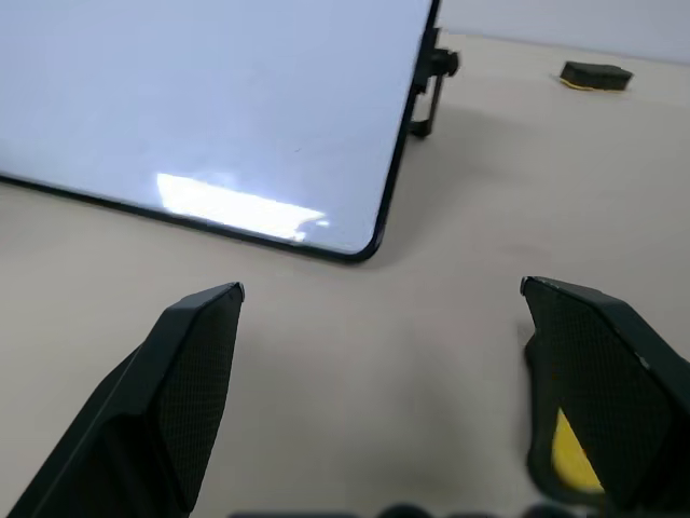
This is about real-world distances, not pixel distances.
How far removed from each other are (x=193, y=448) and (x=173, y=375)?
0.053 ft

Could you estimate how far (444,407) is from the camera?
0.156m

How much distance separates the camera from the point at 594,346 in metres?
0.075

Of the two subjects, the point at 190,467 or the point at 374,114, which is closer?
the point at 190,467

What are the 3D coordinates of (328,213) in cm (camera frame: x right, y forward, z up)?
(-0.5, 19.9, 2.1)

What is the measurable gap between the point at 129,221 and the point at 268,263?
79mm

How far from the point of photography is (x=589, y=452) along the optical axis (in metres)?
0.077

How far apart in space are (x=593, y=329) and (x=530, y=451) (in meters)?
0.091

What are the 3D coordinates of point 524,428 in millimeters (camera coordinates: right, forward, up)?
(67, 153, -62)

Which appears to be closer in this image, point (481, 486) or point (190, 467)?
point (190, 467)

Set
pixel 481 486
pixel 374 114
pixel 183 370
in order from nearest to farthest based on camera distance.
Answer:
pixel 183 370 → pixel 481 486 → pixel 374 114

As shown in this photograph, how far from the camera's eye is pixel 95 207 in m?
0.224

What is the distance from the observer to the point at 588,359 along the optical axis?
78 millimetres

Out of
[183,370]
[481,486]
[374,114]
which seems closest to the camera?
[183,370]

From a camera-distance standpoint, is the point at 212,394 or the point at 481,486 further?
the point at 481,486

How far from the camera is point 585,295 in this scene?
8.2 cm

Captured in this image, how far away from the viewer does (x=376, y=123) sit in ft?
0.646

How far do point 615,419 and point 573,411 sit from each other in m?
0.013

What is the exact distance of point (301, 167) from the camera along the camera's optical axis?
0.201 m

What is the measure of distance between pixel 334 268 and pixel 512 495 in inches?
4.52

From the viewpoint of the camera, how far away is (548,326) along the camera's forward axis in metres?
0.093

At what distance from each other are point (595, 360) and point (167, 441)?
7.3cm

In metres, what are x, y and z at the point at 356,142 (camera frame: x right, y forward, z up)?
(0.008, 0.198, 0.054)
